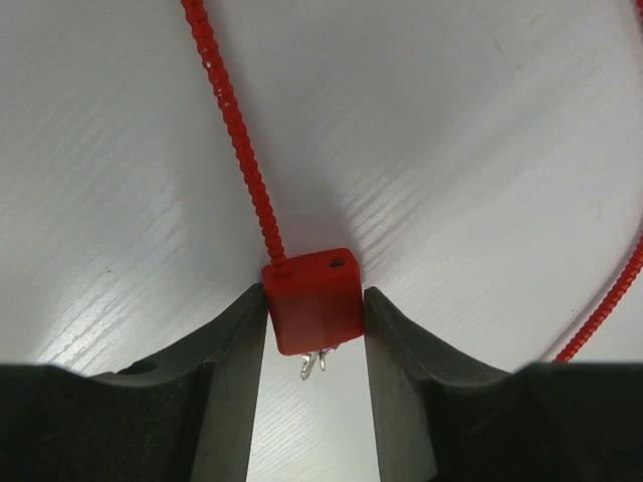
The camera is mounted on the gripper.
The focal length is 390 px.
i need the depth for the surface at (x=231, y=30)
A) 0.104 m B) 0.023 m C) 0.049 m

A) 0.104 m

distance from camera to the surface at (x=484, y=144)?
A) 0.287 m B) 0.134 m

B) 0.134 m

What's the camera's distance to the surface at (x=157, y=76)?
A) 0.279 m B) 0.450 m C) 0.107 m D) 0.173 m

C) 0.107 m

